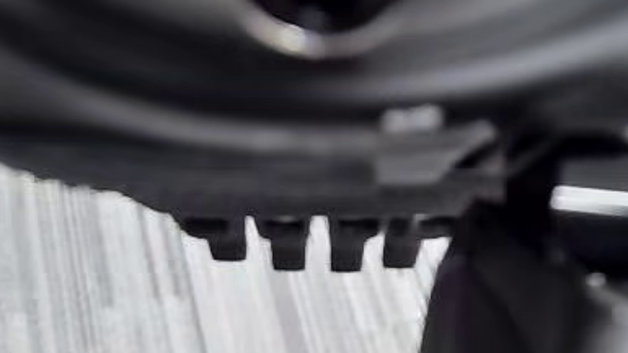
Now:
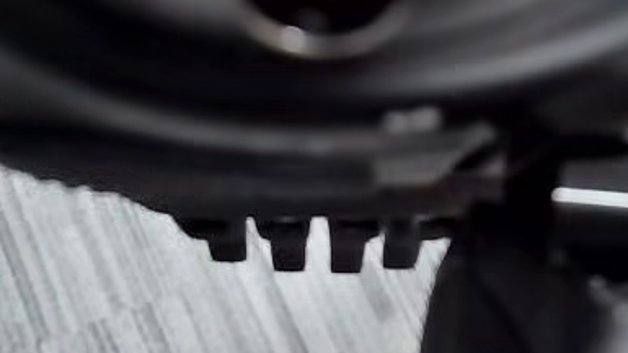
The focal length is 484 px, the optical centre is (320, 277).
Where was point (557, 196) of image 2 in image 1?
on the gripper
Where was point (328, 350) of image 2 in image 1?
out of view
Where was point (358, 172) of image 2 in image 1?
on the gripper
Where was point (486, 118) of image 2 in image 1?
on the gripper
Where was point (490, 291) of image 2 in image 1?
on the gripper
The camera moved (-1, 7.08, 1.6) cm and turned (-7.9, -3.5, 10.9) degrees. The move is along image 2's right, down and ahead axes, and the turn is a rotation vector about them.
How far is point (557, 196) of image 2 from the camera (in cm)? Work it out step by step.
In image 1: it moves with the camera, so can't triangulate
Depth ≈ 4.4 cm
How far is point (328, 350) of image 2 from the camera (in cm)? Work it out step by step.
In image 1: out of view, so can't triangulate
Depth ≈ 52.7 cm
